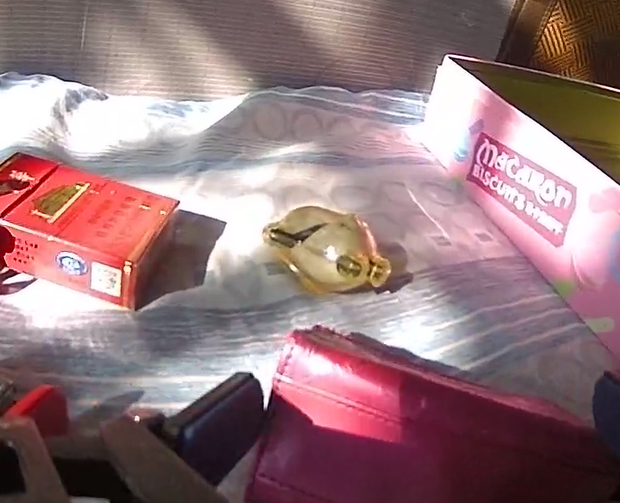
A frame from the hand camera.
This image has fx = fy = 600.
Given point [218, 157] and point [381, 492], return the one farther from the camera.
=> point [218, 157]
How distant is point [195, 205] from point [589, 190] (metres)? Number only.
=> 0.198
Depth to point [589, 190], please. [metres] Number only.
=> 0.275
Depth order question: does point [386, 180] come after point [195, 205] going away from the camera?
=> yes
